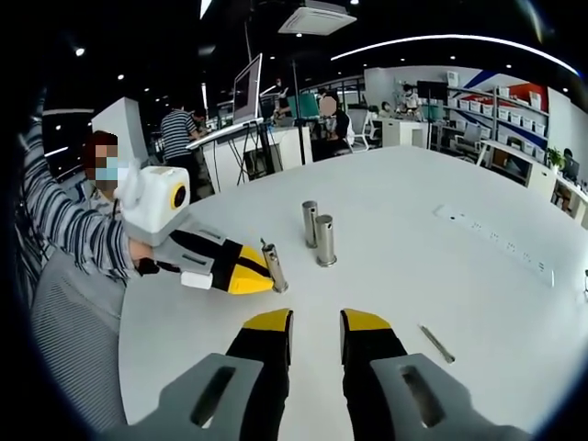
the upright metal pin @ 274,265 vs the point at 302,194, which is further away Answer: It's the point at 302,194.
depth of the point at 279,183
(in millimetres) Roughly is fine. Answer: The point at 279,183 sits about 523 millimetres away.
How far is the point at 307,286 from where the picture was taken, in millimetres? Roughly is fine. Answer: The point at 307,286 sits about 222 millimetres away.
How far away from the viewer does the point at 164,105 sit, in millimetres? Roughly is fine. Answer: Its depth is about 3091 millimetres.
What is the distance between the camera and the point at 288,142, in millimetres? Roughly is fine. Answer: 1972 millimetres or so.
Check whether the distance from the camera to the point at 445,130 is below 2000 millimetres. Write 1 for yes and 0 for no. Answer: 0
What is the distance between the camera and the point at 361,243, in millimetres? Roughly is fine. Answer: Maybe 276 millimetres.
